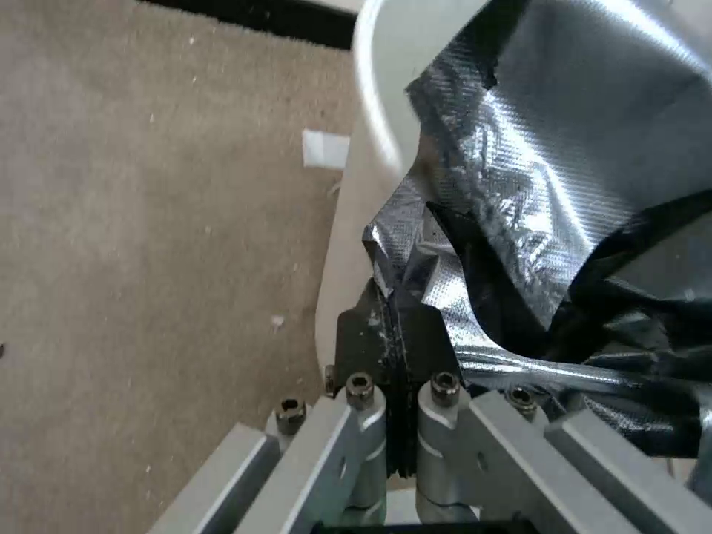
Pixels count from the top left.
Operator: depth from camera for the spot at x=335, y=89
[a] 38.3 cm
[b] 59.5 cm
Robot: b
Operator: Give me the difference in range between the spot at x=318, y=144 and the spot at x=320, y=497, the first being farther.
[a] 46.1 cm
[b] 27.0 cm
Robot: a
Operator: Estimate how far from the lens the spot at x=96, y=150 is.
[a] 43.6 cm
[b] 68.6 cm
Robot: a
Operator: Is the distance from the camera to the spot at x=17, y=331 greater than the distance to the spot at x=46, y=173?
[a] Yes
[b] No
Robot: b
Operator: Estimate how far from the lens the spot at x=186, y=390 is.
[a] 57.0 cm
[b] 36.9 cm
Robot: b
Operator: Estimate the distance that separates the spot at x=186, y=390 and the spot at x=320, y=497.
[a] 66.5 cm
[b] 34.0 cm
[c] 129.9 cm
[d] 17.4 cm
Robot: b
